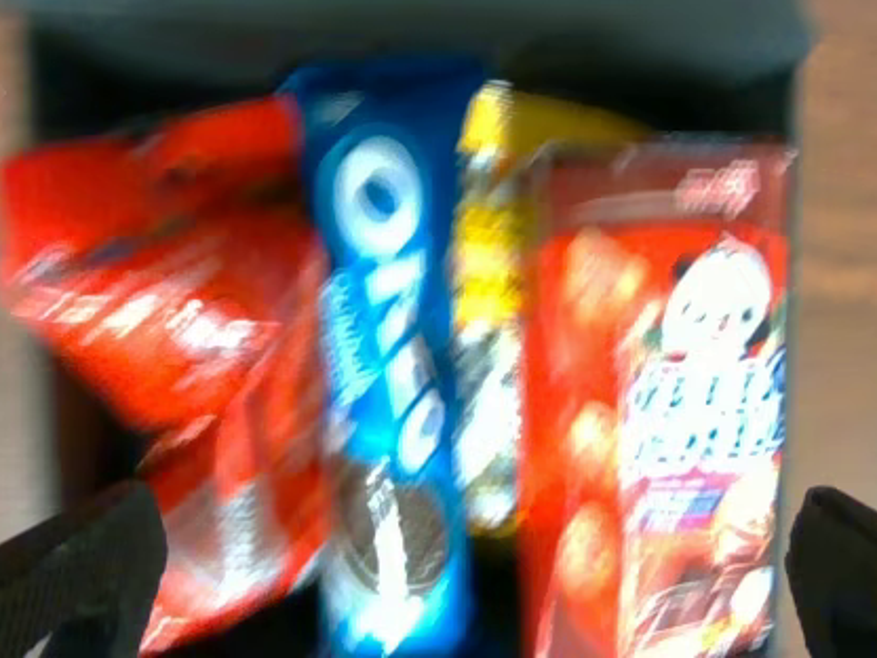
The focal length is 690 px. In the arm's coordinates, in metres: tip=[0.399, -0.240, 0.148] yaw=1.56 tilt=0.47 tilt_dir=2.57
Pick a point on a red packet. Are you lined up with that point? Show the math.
Red packet: pixel (660, 260)
Where the gripper would land: (381, 386)
Gap right in the image ≈ 0.063 m
Gap up in the image ≈ 0.034 m
Image right, in the arm's axes = (cos(yaw), sin(yaw)) = (cos(1.56), sin(1.56)) = (0.011, 1.000)
Image up, in the arm's axes = (-sin(yaw), cos(yaw)) = (-1.000, 0.011)
Move = gap right · image right + gap up · image up = 0.063 · (0.011, 1.000) + 0.034 · (-1.000, 0.011) = (-0.033, 0.063) m
Target = tip + move = (0.399, -0.240) + (-0.033, 0.063) = (0.366, -0.177) m
Distance to move = √((-0.033)² + 0.063²) = 0.071 m
Lined up (within 0.02 m)? 0.071 ≥ 0.02, so no
